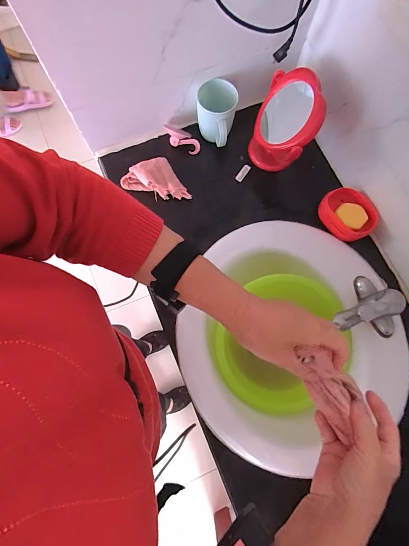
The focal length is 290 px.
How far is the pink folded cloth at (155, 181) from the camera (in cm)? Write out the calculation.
Edges: (121, 187), (185, 187)
Real size ≈ 13.9 cm
Size in the image = 185 - 121 = 64 px
Distance from the camera = focal length · real size / size in the image = 290 · 13.9 / 64 = 63.0 cm
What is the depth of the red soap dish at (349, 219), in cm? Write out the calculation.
Edges: (328, 192), (370, 234)
Real size ≈ 12.6 cm
Size in the image = √((370 - 328)² + (234 - 192)²) = 59 px
Distance from the camera = focal length · real size / size in the image = 290 · 12.6 / 59 = 61.9 cm
